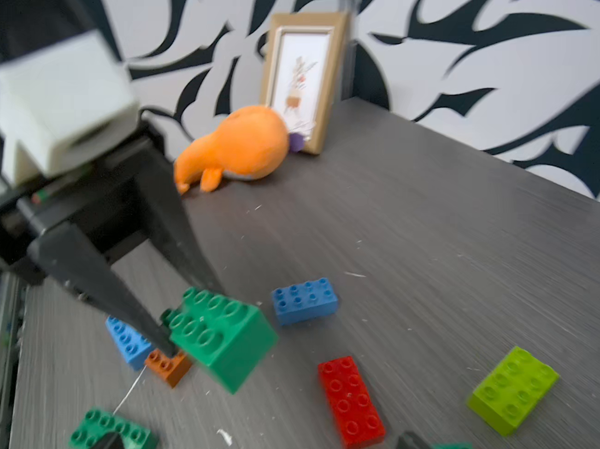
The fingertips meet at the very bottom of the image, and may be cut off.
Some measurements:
The straight-line distance between the gripper tips and the square orange brick at x=168, y=368 is 21.5 centimeters.
Relative to the gripper, the dark green side brick at x=220, y=330 is on the left.
The lateral shift required before the jaws line up with the lime bottom brick at x=512, y=389 is 18.8 centimeters right.
For the fingertips to be even with the dark green side brick at x=220, y=330, the arm must advance 5.2 centimeters.
The forward offset of the lime bottom brick at x=512, y=389 from the gripper's fingertips along the gripper's pointing direction is 11.2 centimeters.
